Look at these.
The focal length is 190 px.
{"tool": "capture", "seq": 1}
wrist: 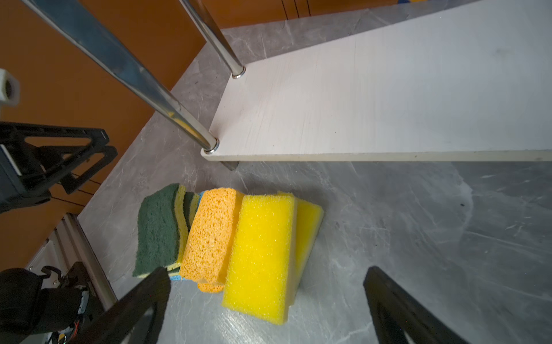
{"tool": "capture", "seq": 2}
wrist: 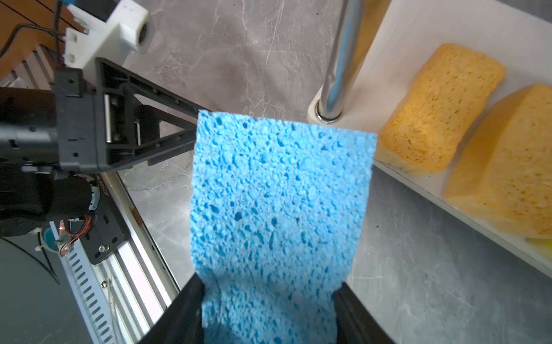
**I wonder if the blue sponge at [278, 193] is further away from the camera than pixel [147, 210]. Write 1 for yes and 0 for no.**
0

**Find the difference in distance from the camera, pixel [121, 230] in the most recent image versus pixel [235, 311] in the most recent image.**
It's 217 mm farther away.

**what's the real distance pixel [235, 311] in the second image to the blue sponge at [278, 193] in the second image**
It's about 50 mm.

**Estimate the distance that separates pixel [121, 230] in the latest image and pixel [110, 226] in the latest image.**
Around 19 mm, point to point.

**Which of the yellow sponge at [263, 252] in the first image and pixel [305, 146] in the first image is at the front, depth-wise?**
The yellow sponge at [263, 252] in the first image is closest.

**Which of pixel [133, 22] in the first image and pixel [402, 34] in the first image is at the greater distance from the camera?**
pixel [133, 22] in the first image

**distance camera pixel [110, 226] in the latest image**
301 mm, roughly.

